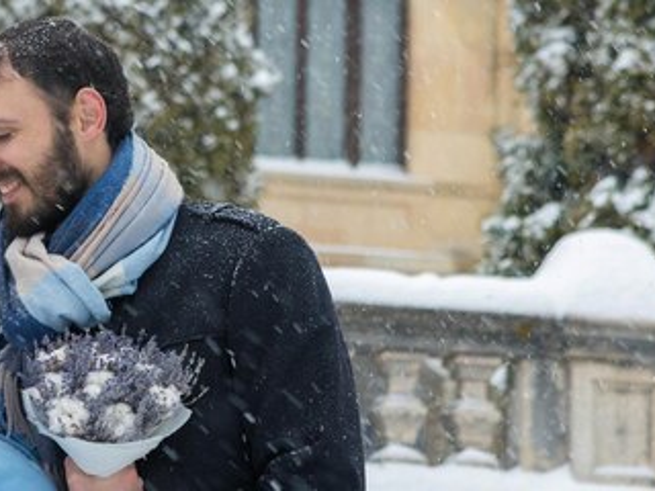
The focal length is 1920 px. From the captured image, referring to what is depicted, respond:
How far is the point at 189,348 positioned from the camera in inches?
109

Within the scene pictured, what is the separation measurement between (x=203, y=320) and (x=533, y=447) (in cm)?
414

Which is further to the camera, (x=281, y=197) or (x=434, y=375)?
(x=281, y=197)

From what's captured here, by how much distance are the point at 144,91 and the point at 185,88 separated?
0.37m

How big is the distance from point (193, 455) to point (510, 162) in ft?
37.4

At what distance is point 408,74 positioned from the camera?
55.0ft

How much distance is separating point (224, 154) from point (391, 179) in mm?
3777

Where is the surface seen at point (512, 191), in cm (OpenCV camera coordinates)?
(129, -38, 1352)

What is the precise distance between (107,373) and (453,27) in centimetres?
1434

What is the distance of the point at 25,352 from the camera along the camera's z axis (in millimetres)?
2761

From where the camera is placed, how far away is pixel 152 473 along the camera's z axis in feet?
9.03

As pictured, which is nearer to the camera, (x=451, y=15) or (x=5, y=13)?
(x=5, y=13)

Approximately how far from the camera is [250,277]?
9.14ft

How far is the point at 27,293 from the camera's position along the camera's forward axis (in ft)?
8.83

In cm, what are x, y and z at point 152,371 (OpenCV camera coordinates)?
(-24, 17, 262)

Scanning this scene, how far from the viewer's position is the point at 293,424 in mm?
2692

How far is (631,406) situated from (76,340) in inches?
175

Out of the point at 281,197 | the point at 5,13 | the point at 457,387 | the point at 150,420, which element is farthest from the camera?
the point at 281,197

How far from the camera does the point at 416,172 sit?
54.1ft

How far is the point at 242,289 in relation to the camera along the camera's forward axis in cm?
278

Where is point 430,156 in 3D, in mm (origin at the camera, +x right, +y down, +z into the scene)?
(884, -763, 16528)

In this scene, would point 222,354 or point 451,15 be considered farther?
point 451,15

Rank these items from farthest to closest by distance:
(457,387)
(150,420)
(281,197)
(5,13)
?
(281,197), (5,13), (457,387), (150,420)
